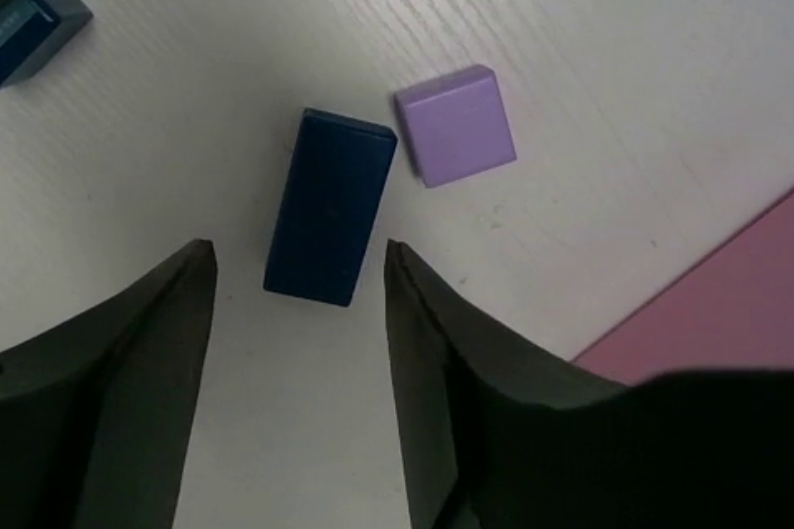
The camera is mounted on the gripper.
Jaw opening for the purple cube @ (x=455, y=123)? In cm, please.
around 3.1 cm
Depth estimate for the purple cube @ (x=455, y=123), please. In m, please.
around 0.196 m
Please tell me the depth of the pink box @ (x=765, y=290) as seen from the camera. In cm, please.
around 23.2 cm
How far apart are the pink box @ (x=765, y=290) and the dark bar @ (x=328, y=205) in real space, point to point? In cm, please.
around 16.4 cm
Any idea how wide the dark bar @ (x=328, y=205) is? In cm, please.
around 3.0 cm
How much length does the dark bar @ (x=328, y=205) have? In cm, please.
around 6.1 cm
